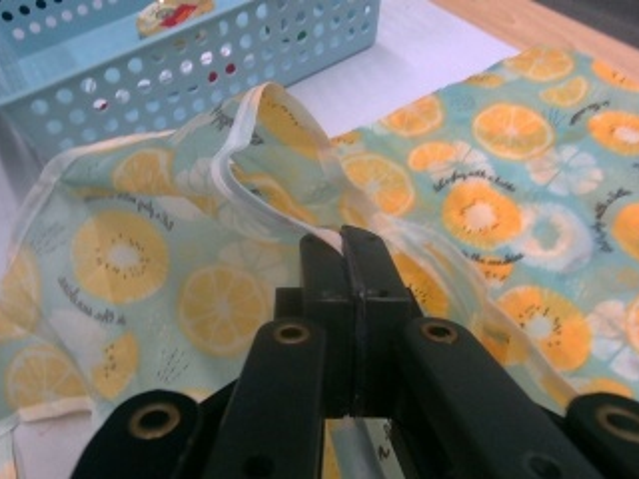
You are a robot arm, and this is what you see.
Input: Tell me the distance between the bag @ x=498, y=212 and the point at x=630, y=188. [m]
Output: 0.078 m
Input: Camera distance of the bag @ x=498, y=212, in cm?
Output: 26.1 cm
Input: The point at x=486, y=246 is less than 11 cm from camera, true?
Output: No
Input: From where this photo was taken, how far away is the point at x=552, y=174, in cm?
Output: 27.4 cm
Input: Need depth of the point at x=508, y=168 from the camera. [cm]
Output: 27.9 cm
